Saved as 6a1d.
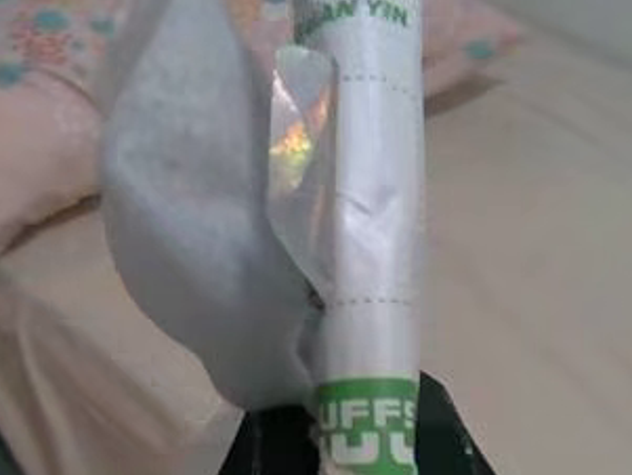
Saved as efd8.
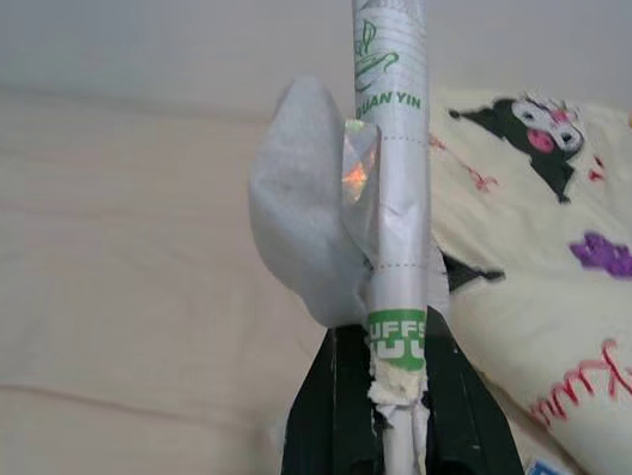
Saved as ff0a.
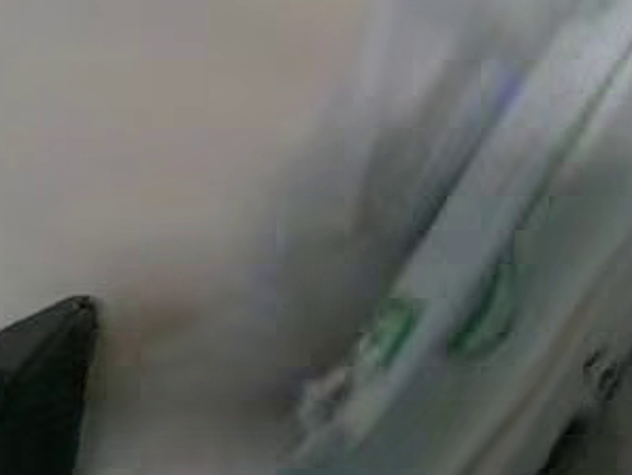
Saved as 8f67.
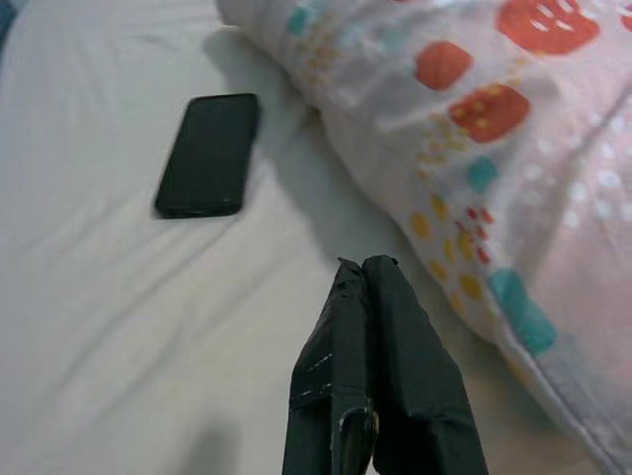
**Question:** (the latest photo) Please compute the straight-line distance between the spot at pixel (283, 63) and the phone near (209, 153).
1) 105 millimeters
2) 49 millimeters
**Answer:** 1) 105 millimeters

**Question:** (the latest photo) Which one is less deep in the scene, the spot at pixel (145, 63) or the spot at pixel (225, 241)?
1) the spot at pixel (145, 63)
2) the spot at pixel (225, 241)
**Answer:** 2) the spot at pixel (225, 241)

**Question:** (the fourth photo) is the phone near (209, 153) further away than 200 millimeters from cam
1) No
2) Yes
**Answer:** 2) Yes

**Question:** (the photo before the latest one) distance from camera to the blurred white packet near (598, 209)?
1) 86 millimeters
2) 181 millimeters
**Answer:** 1) 86 millimeters

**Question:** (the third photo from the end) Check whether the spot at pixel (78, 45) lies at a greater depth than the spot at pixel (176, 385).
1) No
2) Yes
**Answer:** 2) Yes

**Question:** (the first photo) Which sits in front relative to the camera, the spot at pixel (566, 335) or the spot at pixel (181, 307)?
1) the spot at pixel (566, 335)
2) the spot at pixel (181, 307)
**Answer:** 2) the spot at pixel (181, 307)

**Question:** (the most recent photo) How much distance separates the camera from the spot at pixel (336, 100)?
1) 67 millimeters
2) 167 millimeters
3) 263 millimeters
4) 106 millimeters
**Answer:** 3) 263 millimeters

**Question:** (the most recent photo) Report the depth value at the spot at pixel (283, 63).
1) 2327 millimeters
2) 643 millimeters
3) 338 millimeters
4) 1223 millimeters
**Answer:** 3) 338 millimeters

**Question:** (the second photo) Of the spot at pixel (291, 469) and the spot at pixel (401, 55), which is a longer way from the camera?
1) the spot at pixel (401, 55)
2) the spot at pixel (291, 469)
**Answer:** 1) the spot at pixel (401, 55)

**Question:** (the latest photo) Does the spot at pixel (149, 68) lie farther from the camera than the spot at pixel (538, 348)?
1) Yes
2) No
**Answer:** 1) Yes

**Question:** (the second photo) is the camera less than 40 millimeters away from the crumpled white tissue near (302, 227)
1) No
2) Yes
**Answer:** 1) No

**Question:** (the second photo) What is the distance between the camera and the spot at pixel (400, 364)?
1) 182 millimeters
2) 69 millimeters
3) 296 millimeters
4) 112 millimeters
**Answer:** 2) 69 millimeters

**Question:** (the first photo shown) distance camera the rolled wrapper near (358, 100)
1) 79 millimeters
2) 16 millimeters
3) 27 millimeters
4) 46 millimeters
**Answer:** 1) 79 millimeters

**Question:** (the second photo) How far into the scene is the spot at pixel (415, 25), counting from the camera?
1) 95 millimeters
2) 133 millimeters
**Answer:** 1) 95 millimeters

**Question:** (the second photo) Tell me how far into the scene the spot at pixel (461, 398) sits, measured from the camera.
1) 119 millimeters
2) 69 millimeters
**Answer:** 2) 69 millimeters

